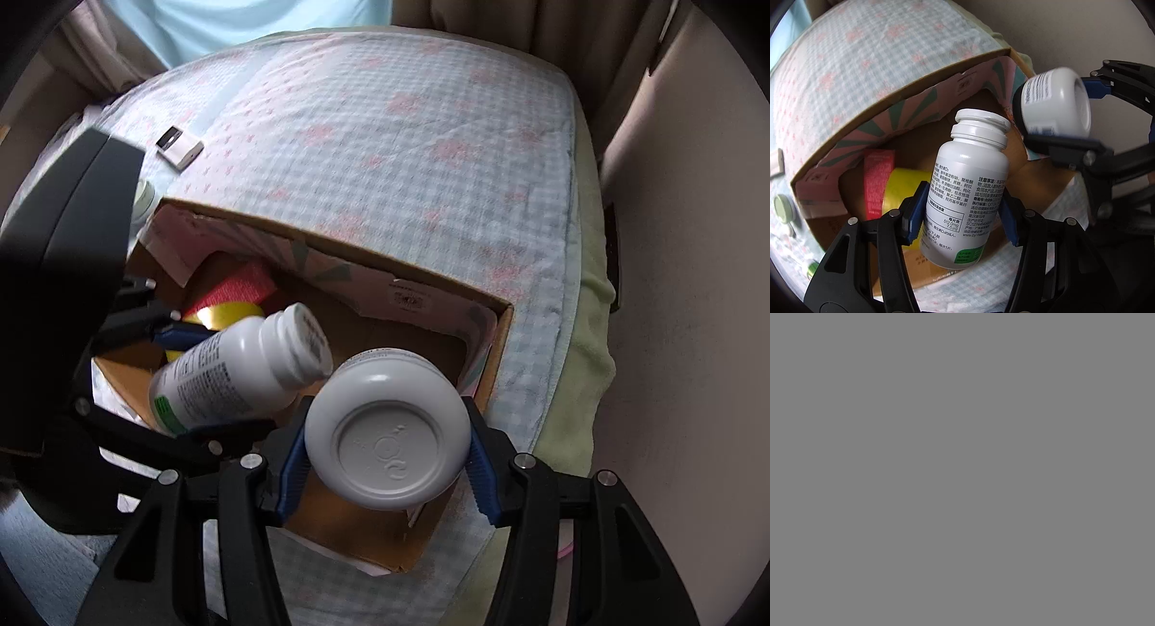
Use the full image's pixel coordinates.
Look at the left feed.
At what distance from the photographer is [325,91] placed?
33.2cm

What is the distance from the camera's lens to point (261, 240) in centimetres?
20.4

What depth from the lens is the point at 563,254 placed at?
247mm

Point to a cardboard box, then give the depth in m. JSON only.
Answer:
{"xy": [498, 337], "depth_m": 0.150}

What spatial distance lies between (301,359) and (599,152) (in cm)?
77.9

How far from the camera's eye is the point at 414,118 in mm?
303

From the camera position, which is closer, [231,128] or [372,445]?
[372,445]

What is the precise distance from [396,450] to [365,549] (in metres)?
0.104

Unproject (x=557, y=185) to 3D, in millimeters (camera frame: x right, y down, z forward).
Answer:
(195, -163, 267)

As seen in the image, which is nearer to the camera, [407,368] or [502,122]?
[407,368]

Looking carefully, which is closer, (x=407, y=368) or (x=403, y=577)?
(x=407, y=368)

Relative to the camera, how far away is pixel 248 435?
0.126 m

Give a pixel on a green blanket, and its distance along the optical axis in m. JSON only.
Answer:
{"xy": [596, 361], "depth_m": 0.241}

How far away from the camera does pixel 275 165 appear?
0.306 m

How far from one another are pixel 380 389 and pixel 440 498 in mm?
91

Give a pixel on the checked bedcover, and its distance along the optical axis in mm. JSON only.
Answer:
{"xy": [409, 145], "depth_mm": 295}

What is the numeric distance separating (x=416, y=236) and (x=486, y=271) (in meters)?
0.074

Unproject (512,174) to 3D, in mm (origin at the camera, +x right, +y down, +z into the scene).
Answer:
(144, -174, 277)

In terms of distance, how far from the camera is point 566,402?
0.766 ft

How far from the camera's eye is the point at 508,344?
23.9cm
